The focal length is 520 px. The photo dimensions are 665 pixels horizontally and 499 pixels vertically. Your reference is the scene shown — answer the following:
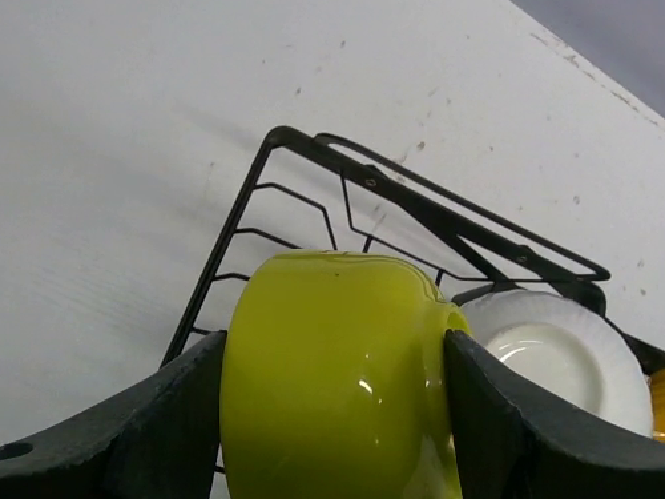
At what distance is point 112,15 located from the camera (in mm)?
360

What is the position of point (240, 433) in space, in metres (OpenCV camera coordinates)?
(-0.022, 0.044, 0.125)

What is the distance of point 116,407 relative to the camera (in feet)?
0.310

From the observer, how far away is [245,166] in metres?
0.364

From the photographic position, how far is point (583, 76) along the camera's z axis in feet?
1.659

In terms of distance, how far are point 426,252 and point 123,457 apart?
0.331 meters

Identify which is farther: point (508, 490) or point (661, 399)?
point (661, 399)

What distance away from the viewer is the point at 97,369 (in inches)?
11.98

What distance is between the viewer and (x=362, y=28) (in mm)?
427

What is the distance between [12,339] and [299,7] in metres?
0.307

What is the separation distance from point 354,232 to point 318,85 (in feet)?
0.385

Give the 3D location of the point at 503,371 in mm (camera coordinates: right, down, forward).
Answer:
(36, 26, 107)

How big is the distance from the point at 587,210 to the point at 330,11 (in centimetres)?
28.7

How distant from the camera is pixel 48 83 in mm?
335

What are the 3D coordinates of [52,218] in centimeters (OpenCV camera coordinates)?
(-16.5, -1.8, 31.7)

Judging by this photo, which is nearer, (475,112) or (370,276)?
(370,276)

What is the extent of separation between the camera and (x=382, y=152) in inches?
15.89

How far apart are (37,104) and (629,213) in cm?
49.5

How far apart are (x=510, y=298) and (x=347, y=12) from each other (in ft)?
0.964

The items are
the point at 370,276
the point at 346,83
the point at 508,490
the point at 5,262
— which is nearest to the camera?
the point at 508,490

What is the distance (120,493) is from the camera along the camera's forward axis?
7.9 centimetres

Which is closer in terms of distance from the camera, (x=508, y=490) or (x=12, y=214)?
(x=508, y=490)

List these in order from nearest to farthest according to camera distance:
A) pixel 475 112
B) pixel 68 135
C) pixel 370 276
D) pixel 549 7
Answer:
pixel 370 276 < pixel 68 135 < pixel 475 112 < pixel 549 7
